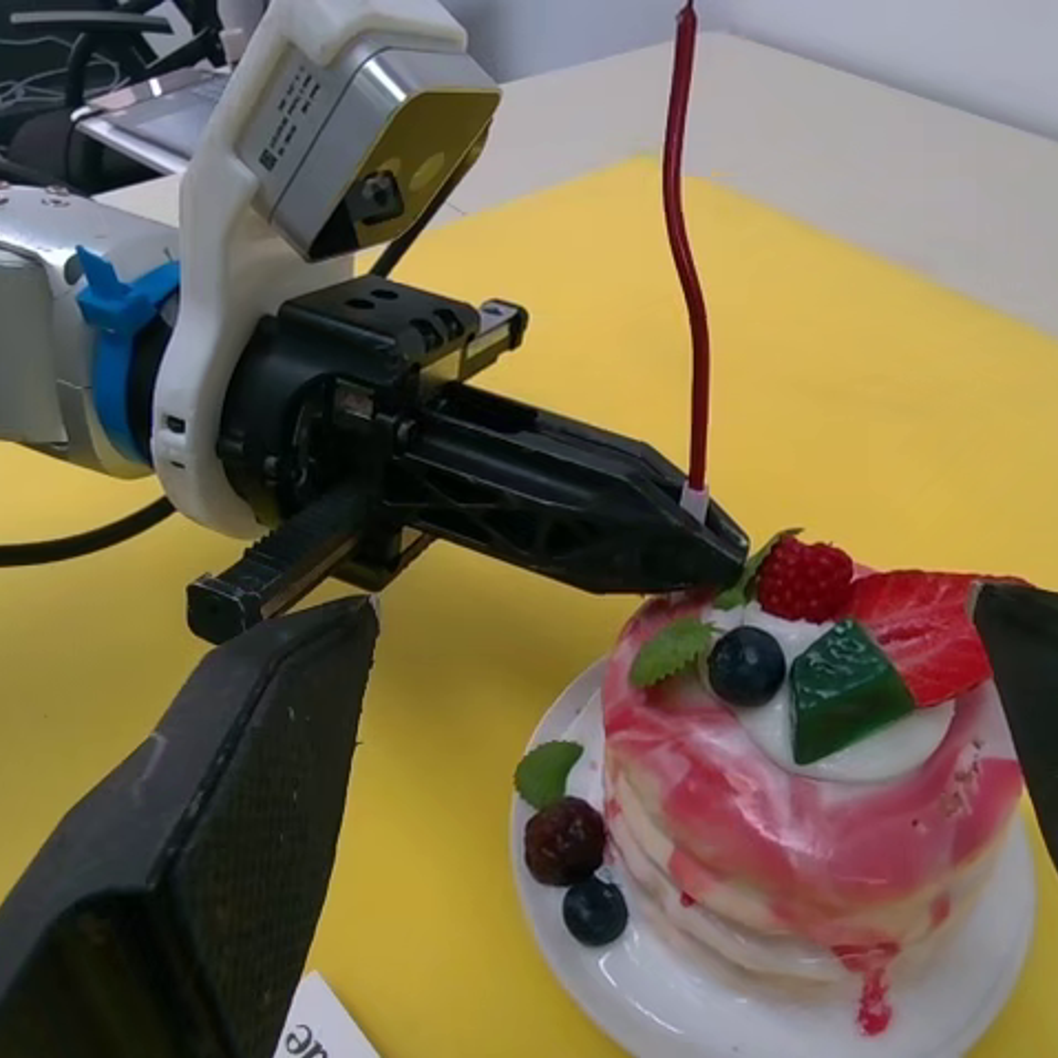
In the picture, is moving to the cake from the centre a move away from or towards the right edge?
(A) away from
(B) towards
B

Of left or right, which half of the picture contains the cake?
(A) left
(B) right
B

